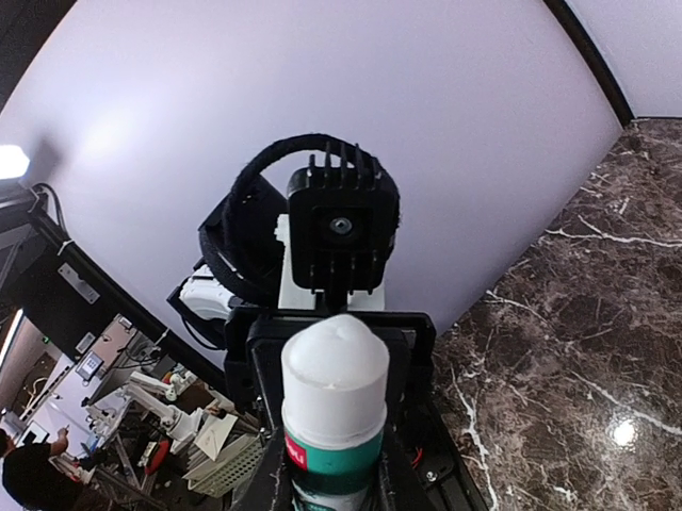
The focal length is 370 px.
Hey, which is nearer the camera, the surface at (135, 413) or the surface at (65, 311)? the surface at (65, 311)
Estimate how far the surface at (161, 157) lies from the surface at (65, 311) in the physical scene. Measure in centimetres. 41.4 centimeters
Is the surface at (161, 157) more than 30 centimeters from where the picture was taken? yes
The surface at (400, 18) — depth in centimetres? 52.0 centimeters
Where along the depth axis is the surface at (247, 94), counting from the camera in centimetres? 53.6 centimeters
